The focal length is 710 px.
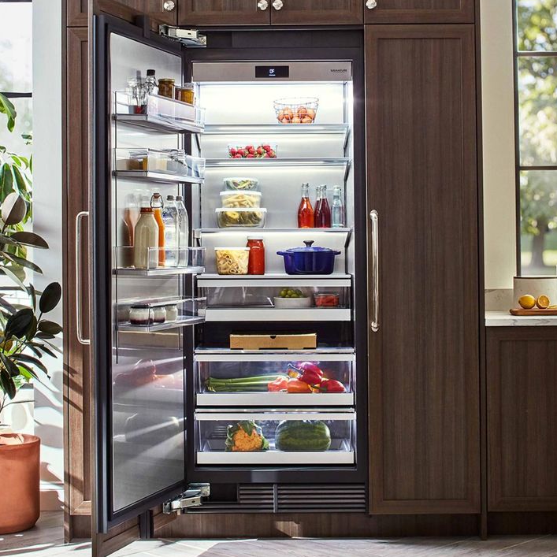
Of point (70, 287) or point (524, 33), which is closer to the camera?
point (70, 287)

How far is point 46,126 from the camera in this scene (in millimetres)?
3504

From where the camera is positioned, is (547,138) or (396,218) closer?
(396,218)

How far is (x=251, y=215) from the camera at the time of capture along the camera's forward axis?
3298 mm

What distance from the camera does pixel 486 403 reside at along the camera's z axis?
3.08 meters

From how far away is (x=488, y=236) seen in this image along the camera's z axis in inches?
145

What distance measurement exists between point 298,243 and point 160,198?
0.88 meters

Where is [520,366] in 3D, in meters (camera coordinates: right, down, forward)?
(1.04, 0.38, 3.08)

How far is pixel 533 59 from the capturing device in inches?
148

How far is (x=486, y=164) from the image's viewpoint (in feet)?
12.1

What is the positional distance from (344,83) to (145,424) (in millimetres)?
1777

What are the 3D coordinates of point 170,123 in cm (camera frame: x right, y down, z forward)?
(-43, -62, 287)

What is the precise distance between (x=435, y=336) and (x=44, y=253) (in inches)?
74.8

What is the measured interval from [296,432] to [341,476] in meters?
0.28

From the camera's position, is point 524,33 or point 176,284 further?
point 524,33

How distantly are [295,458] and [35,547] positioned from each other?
118 centimetres

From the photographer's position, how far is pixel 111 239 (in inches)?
106

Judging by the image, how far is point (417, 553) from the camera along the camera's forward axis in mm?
2981

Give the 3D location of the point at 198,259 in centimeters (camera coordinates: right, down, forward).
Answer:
(-35, -8, 316)

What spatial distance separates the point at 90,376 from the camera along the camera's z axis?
9.76ft

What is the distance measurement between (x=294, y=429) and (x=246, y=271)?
76 centimetres
